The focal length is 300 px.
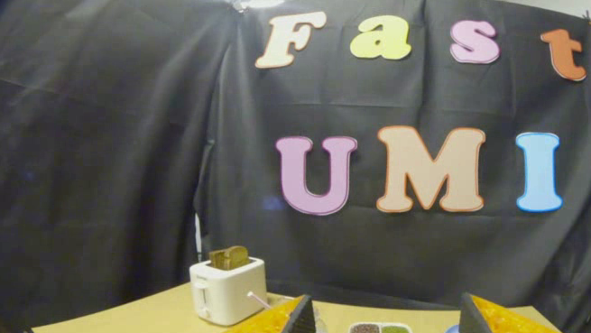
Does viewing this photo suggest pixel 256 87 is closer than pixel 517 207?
No

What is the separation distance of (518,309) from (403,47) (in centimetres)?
110.0

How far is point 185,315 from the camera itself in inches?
26.50

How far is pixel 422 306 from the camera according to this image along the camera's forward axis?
2.580 ft

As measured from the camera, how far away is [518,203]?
0.691 m

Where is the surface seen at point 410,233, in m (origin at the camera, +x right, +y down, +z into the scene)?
(0.347, 0.238, 0.837)

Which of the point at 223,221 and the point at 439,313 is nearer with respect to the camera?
the point at 439,313

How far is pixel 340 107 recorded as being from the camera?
1027 mm

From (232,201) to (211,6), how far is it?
1056 mm

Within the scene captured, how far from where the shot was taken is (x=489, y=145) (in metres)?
0.770

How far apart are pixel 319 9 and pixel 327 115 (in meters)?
0.632

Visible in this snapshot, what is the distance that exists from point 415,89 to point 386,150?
263mm

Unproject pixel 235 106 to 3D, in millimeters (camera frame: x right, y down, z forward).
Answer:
(-267, -290, 1234)

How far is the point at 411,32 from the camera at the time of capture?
0.961 meters

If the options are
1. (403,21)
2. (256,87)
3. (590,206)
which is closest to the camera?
(590,206)

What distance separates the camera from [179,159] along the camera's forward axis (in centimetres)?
116.0

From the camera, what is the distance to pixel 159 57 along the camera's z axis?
104.4 centimetres

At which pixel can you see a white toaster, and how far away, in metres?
(226, 289), 0.631 metres
